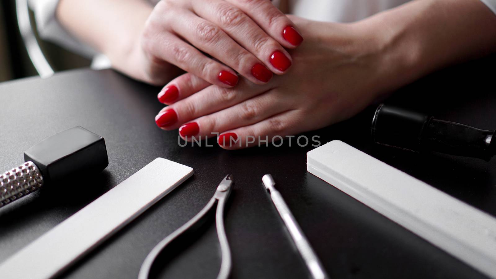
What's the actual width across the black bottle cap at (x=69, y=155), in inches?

0.8 inches.

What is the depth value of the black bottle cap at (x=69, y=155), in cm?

21.9 centimetres.

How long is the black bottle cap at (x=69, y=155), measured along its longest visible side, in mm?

34 millimetres.

